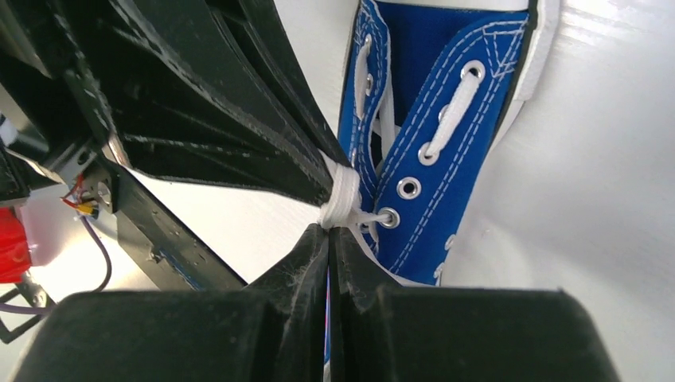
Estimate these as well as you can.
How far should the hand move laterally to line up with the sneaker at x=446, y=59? 0.043 m right, approximately.
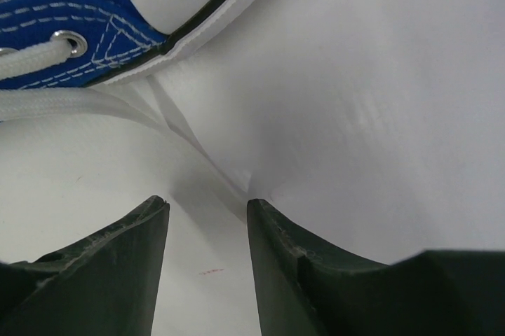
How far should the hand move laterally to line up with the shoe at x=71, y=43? 0.039 m left, approximately.
